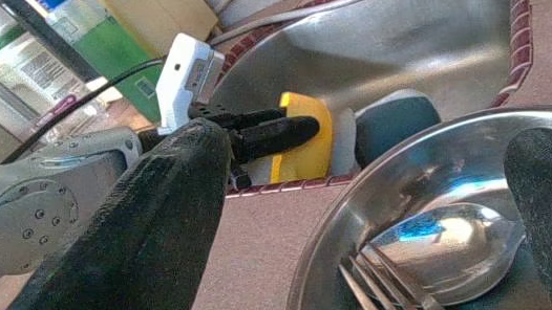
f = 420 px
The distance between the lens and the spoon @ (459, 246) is 15.8 cm.
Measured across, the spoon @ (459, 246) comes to 3.8 cm.
